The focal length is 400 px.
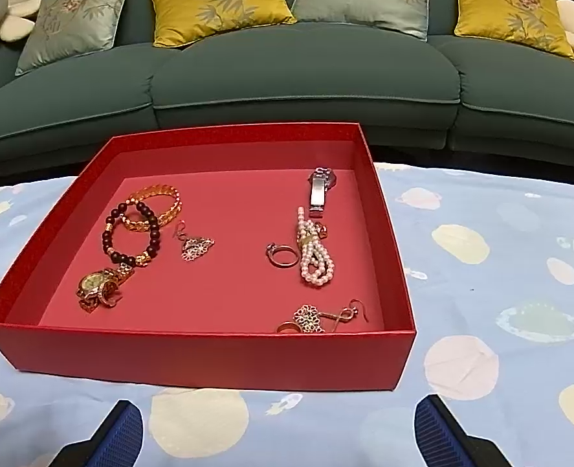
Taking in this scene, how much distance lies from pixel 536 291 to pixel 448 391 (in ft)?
0.383

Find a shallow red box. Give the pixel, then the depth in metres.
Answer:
(211, 360), 0.180 metres

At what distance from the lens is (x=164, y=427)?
0.181 m

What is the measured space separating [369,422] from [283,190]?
0.723ft

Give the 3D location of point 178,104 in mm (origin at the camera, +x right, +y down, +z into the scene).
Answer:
(-241, -297, 849)

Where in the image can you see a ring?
(280,258)

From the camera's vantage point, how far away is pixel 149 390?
0.198 metres

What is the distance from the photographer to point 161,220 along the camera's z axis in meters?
0.317

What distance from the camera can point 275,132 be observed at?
14.08 inches

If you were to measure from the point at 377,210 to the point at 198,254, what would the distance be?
131 millimetres

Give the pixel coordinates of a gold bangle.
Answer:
(162, 201)

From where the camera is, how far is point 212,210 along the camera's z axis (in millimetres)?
332

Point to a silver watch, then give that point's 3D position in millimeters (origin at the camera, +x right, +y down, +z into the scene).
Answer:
(319, 188), at (27, -37, 328)

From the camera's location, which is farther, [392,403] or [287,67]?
[287,67]

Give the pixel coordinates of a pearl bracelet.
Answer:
[314, 260]

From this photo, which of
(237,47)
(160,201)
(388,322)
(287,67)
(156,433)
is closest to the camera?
(156,433)

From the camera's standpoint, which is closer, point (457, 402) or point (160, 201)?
point (457, 402)

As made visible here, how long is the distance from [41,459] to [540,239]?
0.393m

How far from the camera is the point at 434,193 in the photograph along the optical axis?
34.1 cm

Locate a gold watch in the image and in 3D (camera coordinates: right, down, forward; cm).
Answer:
(98, 285), at (-12.7, 3.2, 24.5)

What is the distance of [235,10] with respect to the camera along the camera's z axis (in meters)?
1.039

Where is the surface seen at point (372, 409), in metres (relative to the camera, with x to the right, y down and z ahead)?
(0.045, 0.089, 0.187)

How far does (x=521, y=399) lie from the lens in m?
0.182
